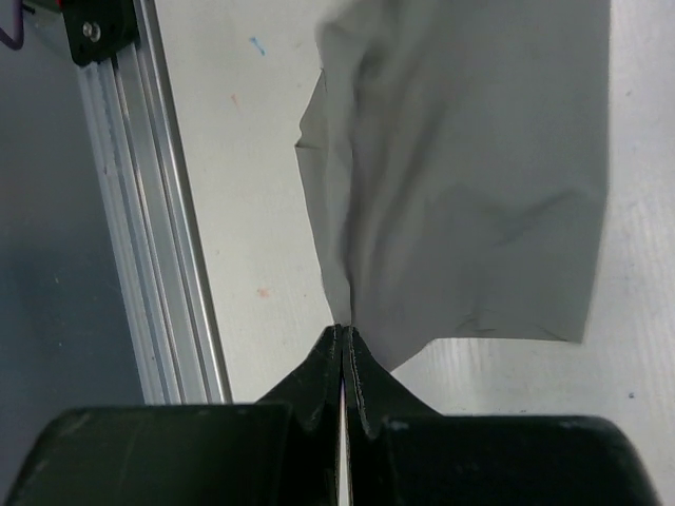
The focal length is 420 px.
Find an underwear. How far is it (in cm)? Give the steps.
Location: (475, 179)
Endpoints: (326, 185), (608, 185)
Span in the image = 608 - 326 = 282 px
Physical span: about 14.2 cm
Depth = focal length * physical span / span in the image = 420 * 14.2 / 282 = 21.1 cm
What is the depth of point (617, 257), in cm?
18.4
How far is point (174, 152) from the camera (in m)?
0.302
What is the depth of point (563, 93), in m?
0.187
